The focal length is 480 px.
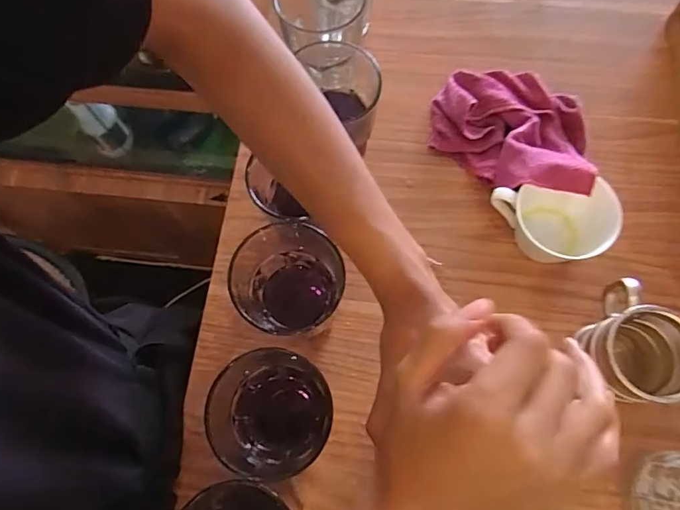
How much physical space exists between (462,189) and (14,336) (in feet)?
1.385

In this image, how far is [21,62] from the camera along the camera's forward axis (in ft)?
0.725

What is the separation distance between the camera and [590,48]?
575 mm

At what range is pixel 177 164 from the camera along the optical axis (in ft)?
3.483

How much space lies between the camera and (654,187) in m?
0.515

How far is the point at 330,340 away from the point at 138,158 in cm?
81.4

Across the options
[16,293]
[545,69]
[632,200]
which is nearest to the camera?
[16,293]

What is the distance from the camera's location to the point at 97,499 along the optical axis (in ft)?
0.990

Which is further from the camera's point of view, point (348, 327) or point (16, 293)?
point (348, 327)

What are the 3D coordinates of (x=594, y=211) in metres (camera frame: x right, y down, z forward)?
(0.240, -0.041, 0.453)

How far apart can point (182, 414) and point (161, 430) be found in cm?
3.1

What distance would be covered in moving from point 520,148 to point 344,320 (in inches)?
9.64

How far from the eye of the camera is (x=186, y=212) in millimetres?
1144

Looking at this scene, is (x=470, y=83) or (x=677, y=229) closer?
(x=677, y=229)

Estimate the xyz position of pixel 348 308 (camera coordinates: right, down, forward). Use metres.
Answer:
(0.008, 0.054, 0.487)

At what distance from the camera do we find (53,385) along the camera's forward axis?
0.275 meters

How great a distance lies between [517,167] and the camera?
469mm

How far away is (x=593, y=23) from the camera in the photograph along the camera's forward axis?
1.926ft

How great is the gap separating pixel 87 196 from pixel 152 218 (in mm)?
146

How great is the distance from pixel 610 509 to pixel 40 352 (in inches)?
18.14

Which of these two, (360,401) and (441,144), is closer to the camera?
(360,401)

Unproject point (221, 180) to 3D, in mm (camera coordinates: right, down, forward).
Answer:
(-261, -164, 1060)

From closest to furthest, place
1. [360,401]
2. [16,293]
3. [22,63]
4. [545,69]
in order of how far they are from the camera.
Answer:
1. [22,63]
2. [16,293]
3. [360,401]
4. [545,69]
